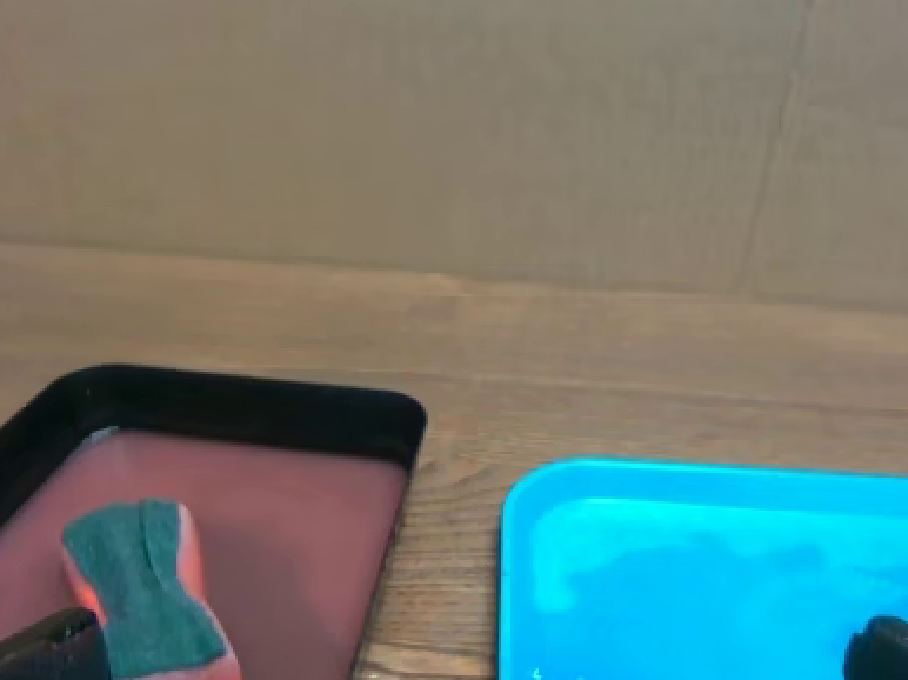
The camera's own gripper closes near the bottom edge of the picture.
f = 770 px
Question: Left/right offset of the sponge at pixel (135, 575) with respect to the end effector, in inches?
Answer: Something like 5 inches left.

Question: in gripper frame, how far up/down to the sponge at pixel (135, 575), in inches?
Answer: Move the gripper 5 inches down.

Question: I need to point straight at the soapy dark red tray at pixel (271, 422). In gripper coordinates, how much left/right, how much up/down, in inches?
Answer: Go 4 inches left and 5 inches down.

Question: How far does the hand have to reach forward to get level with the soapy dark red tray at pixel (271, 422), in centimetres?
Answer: Around 27 centimetres to go.

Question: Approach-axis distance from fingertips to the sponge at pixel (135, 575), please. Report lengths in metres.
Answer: About 0.15 metres along the axis.

